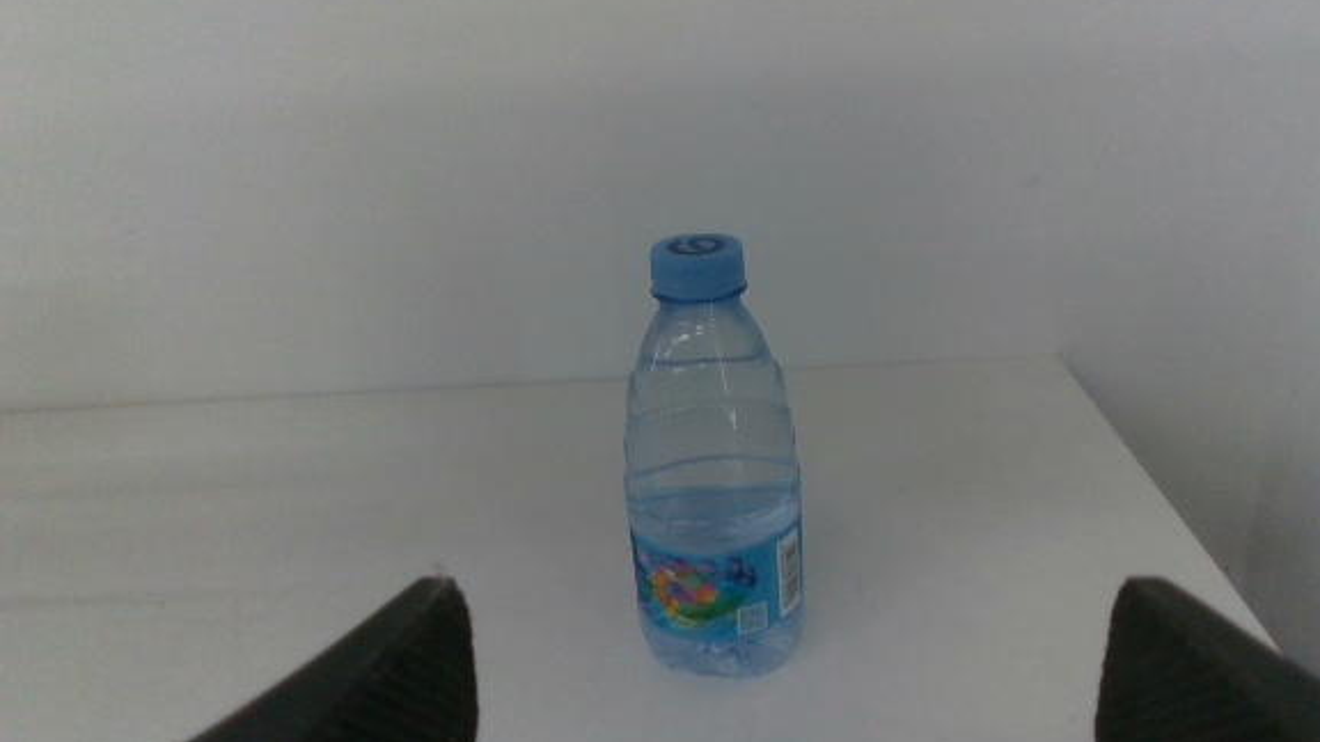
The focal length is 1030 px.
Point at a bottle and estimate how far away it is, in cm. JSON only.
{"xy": [711, 424], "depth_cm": 35.8}
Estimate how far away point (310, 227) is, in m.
0.624
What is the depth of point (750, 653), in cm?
39.3
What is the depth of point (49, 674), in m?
0.406
